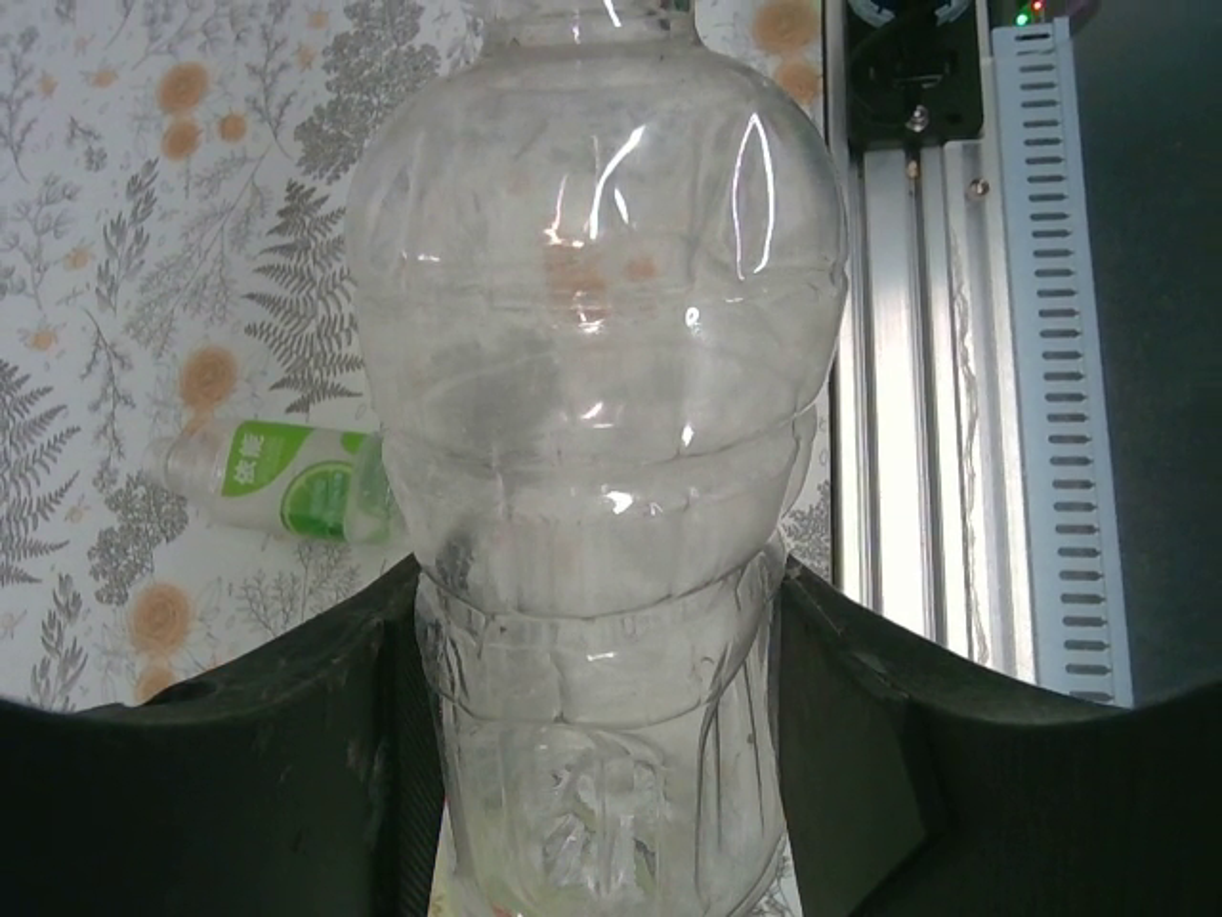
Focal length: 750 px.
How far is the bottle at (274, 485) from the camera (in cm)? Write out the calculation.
Real size ≈ 5.5 cm
Edges: (269, 529), (282, 423)
Apparent size = √((282 − 269)² + (529 − 423)²) = 107 px
Depth = focal length × real size / apparent size = 750 × 5.5 / 107 = 38.6 cm
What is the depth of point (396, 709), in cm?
9.7
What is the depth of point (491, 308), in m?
0.07
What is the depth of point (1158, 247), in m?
0.38
